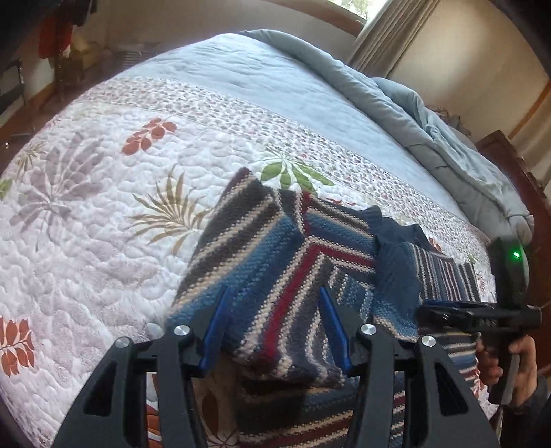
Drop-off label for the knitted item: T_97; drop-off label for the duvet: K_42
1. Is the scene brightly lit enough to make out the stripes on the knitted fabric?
Yes, it's well lit
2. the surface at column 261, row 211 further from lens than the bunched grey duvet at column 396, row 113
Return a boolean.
False
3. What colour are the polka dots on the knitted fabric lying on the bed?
It has stripes, not polka dots
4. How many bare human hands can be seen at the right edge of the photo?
One
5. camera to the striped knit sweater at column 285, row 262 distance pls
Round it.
~19 centimetres
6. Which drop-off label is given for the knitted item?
The knitted item's drop-off label is T_97.
